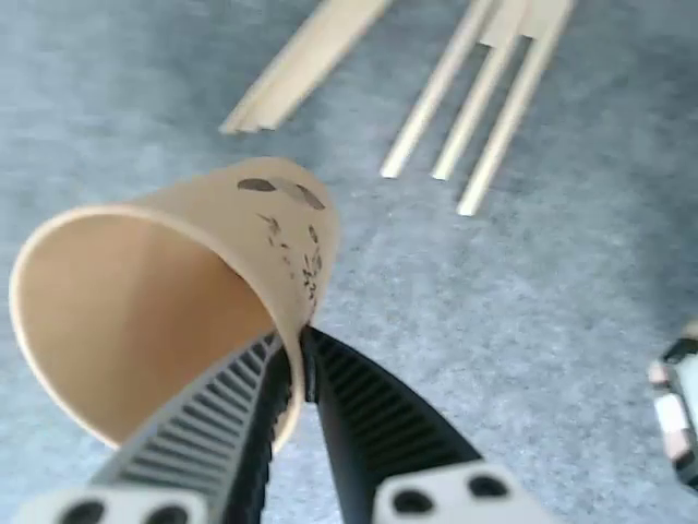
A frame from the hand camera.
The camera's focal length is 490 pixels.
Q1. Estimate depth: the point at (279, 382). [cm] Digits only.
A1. 11.0

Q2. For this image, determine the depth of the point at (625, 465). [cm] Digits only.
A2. 27.5

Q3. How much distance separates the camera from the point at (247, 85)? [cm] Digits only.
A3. 22.0

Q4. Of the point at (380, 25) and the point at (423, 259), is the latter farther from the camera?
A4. yep

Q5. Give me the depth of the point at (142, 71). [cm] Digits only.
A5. 22.0

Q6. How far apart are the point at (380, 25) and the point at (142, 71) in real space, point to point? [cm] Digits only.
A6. 10.6

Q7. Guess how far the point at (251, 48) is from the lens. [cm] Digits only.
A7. 21.4

